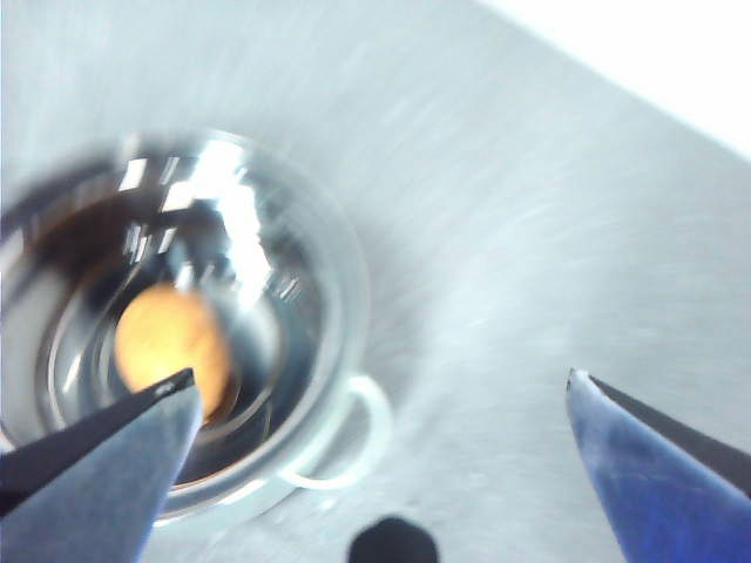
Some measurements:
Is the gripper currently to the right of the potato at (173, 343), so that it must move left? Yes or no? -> yes
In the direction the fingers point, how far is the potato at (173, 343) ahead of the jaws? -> 0.177 meters
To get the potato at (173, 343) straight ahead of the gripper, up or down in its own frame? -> down
